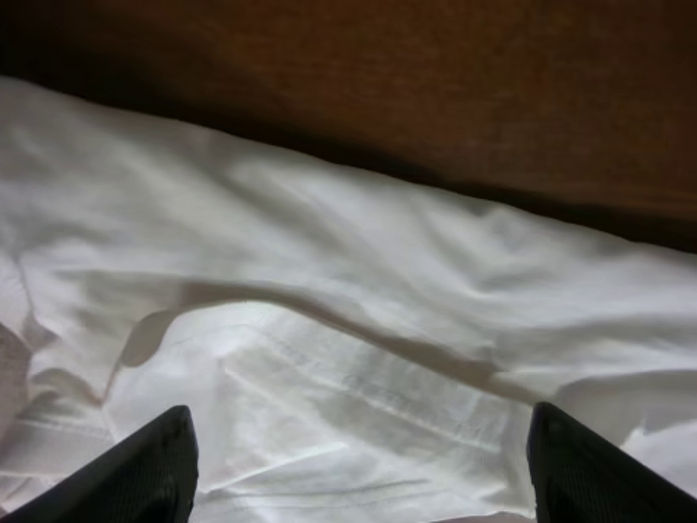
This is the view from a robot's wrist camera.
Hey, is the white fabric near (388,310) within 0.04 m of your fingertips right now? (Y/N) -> N
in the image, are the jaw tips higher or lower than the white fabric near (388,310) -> lower
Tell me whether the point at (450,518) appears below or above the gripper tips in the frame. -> below
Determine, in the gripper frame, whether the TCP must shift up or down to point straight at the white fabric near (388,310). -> down
